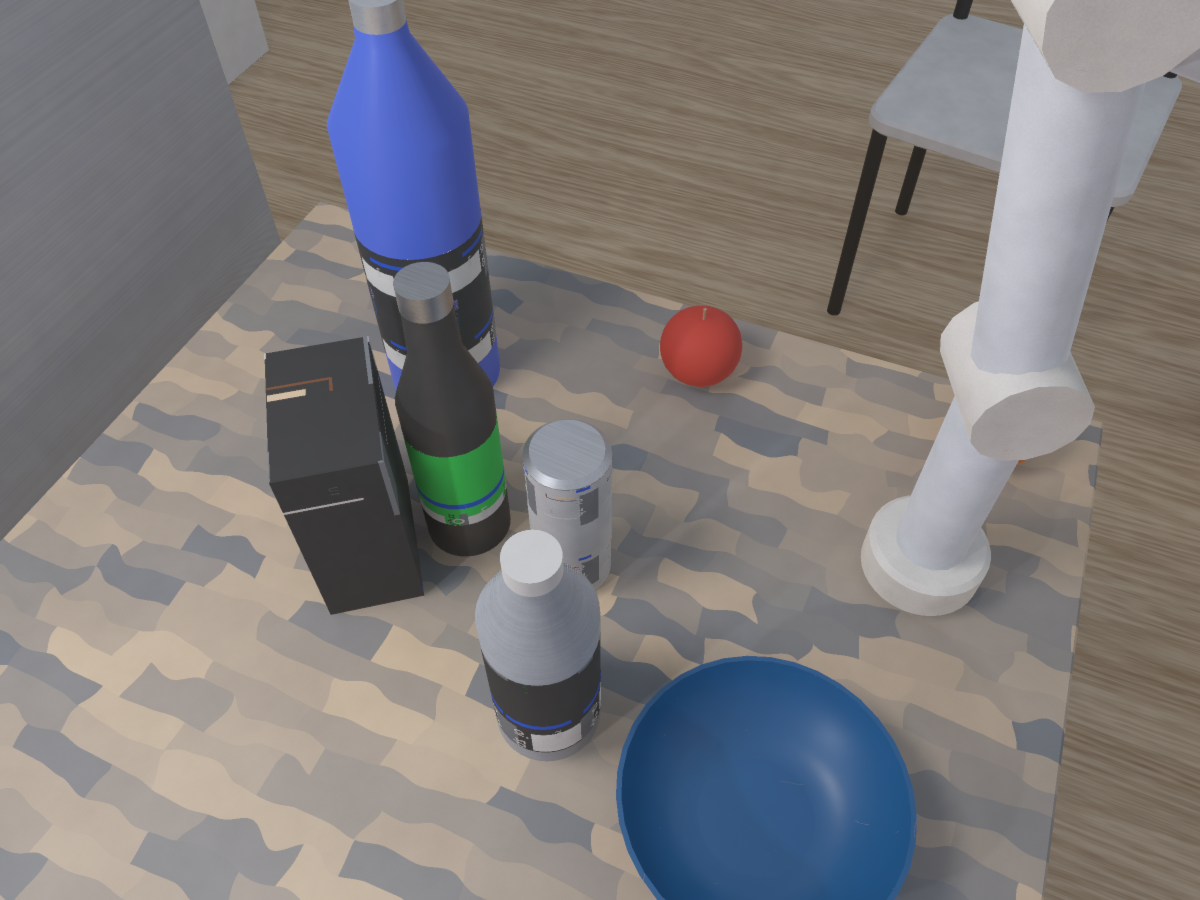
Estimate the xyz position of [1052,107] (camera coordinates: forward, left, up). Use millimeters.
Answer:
(366, -172, 130)

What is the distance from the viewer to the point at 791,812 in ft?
1.850

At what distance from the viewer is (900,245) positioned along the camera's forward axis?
2119mm

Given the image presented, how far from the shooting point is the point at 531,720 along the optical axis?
0.537 metres

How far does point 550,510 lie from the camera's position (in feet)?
1.877

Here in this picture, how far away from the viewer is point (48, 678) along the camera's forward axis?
24.45 inches

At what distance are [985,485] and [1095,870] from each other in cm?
105.5

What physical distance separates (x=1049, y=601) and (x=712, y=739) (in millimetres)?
257

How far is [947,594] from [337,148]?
0.476 m

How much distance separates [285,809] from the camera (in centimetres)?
57.0

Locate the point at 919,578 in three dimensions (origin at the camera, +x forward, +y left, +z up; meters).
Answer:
(0.624, -0.208, -0.083)

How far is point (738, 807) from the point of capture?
56.6 centimetres

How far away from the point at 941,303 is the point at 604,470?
5.392 feet

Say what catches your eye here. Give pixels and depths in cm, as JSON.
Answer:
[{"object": "can", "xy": [572, 492], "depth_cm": 55.4}]

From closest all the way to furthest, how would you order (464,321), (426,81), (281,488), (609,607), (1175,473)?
(281,488), (426,81), (609,607), (464,321), (1175,473)

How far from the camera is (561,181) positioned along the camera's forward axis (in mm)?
2262

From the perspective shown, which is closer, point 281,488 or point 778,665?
point 281,488

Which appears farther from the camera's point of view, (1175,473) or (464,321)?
(1175,473)
